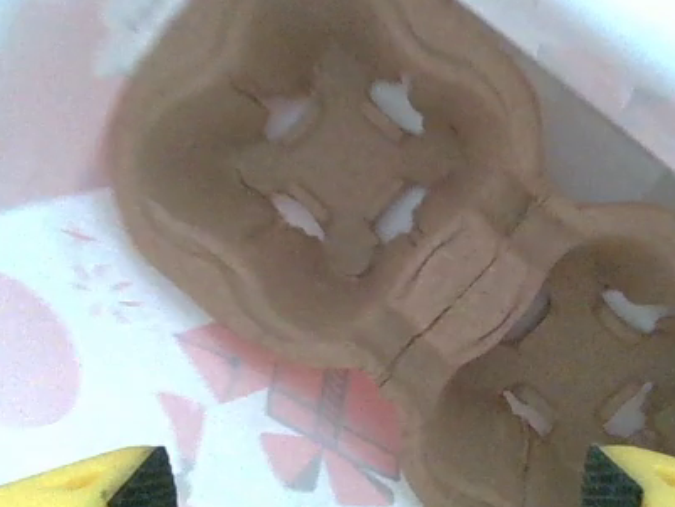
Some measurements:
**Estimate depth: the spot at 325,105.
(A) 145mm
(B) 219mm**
B

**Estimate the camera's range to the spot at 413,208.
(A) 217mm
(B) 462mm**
A

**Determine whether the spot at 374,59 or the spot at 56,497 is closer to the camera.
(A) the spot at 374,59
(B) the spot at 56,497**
B

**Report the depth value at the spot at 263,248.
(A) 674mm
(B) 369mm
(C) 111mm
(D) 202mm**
D

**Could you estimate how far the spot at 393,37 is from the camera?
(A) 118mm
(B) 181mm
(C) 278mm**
B

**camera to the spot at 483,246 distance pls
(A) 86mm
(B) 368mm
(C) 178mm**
C

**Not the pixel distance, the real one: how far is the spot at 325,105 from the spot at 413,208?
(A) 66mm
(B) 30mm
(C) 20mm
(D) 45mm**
D

